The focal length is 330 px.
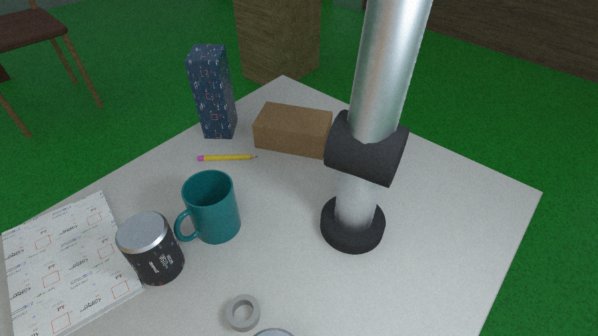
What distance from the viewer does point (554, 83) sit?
2109 mm

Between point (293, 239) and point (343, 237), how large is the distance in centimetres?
9.3

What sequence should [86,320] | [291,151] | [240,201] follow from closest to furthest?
[86,320]
[240,201]
[291,151]

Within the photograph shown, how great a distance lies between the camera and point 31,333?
472mm

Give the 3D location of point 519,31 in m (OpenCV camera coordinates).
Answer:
(1.508, -0.933, 2.257)

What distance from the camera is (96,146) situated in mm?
1690

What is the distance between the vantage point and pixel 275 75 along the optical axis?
6.394 ft

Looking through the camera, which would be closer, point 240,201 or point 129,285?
point 129,285

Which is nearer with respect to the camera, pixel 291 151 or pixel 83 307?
pixel 83 307

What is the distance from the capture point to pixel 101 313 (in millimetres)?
503

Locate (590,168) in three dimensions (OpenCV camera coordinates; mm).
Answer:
(1388, 2, 1569)

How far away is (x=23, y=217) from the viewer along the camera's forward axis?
4.519ft

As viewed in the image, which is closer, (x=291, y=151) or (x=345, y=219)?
(x=345, y=219)

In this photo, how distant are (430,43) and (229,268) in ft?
8.242

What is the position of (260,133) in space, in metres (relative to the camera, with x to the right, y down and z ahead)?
(-0.086, -0.077, 0.737)

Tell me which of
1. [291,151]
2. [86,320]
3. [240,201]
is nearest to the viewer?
[86,320]

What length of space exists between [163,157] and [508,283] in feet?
3.971

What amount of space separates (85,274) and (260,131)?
0.414m

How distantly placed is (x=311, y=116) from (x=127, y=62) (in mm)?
2091

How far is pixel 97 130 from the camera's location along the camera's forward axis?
178.2 cm

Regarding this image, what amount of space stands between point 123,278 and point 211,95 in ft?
1.278

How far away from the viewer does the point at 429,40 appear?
8.377ft

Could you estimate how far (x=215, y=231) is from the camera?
0.564 meters
